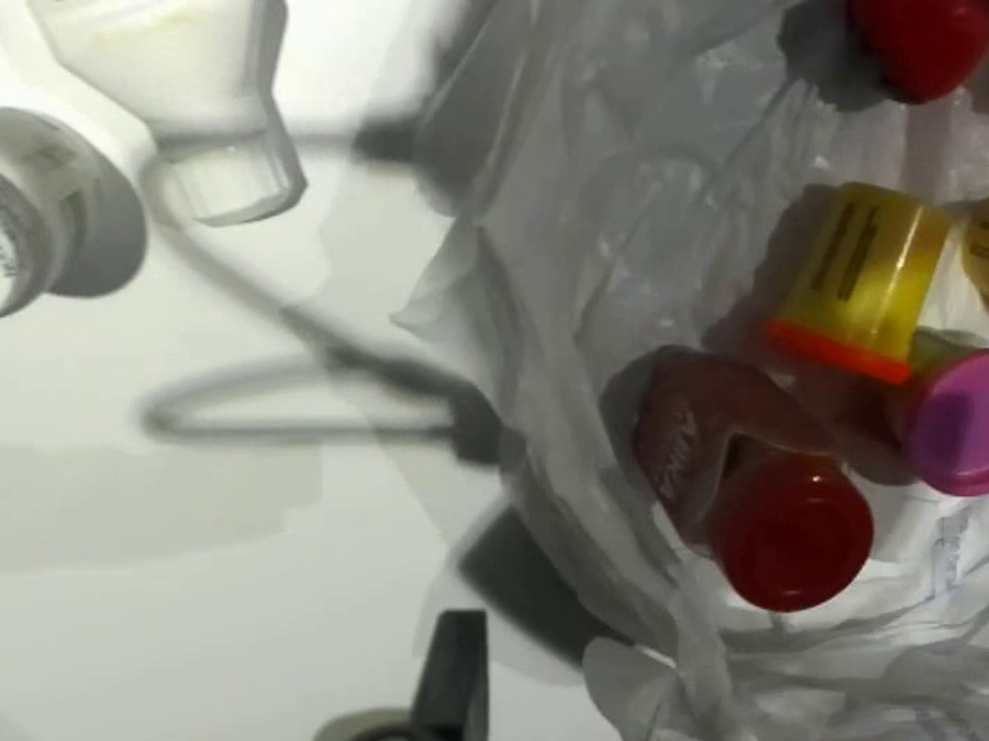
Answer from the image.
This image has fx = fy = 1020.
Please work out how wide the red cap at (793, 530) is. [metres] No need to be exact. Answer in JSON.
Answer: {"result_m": 0.04}
